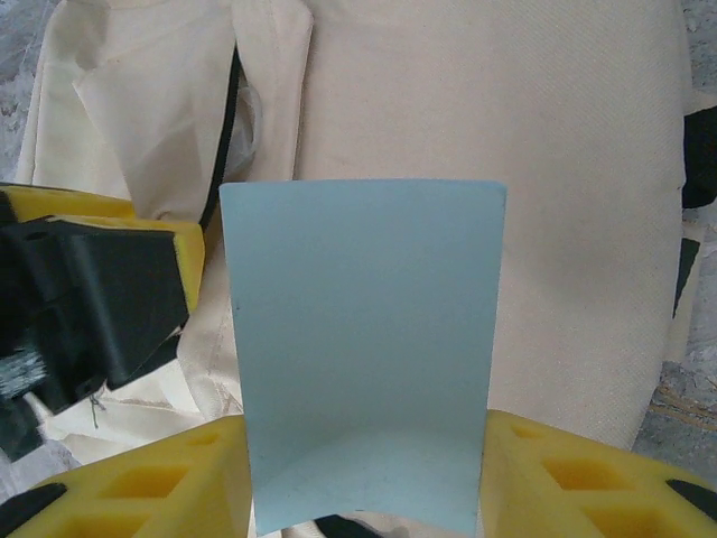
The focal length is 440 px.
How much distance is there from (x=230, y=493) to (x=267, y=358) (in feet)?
0.08

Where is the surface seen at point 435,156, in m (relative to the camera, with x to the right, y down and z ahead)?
(0.036, -0.054, 0.210)

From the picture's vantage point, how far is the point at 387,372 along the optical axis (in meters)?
0.09

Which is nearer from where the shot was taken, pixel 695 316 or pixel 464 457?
pixel 464 457

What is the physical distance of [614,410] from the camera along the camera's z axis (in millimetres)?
178

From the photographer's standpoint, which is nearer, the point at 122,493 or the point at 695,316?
the point at 122,493

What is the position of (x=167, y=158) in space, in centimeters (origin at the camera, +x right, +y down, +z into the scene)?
(-9.5, -5.5, 21.6)

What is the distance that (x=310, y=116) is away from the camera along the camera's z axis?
219 mm

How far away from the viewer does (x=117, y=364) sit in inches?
6.15

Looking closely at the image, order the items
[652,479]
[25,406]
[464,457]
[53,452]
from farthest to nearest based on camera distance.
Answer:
[53,452], [25,406], [464,457], [652,479]

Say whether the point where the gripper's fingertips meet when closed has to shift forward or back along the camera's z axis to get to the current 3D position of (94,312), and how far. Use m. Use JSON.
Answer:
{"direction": "forward", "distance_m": 0.054}

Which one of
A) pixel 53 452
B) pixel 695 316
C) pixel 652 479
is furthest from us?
pixel 53 452

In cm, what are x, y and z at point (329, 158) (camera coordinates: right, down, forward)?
(-1.5, -5.5, 21.6)

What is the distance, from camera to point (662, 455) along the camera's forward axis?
0.554 feet

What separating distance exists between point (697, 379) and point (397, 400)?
0.471ft

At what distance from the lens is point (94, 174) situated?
312 millimetres

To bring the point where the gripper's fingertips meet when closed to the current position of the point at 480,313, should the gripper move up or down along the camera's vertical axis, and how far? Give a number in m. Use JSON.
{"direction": "up", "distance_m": 0.027}

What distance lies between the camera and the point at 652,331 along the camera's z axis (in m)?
0.17

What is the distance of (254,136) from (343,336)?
16.7 centimetres

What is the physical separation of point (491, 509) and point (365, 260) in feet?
0.17

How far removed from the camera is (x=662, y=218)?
0.17 m

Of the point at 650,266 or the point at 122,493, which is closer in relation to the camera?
the point at 122,493

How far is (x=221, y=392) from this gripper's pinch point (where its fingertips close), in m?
0.14

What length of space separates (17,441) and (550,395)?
19.6 cm

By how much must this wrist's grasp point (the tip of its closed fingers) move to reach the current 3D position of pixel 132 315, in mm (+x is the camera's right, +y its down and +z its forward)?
(-83, -19, 63)

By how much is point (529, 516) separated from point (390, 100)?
0.632 feet

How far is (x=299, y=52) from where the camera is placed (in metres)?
0.22
